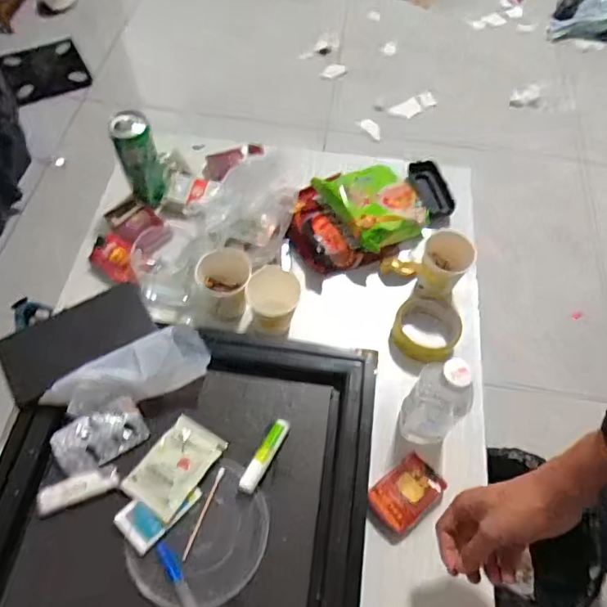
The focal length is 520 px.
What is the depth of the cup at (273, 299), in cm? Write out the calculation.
Opposite edges: (274, 264), (274, 334)
Physical span ≈ 9.4 cm
Span in the image = 334 - 264 = 70 px
Depth = focal length * physical span / span in the image = 520 * 9.4 / 70 = 69.8 cm
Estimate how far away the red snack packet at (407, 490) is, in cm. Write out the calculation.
Opposite edges: (379, 520), (432, 468)
Physical span ≈ 8.7 cm
Span in the image = sqrt((432 - 379)^2 + (520 - 468)^2) = 74 px
Depth = focal length * physical span / span in the image = 520 * 8.7 / 74 = 61.1 cm
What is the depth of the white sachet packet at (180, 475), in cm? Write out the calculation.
Opposite edges: (202, 426), (143, 503)
Physical span ≈ 10.6 cm
Span in the image = sqrt((202 - 143)^2 + (503 - 426)^2) = 97 px
Depth = focal length * physical span / span in the image = 520 * 10.6 / 97 = 56.8 cm
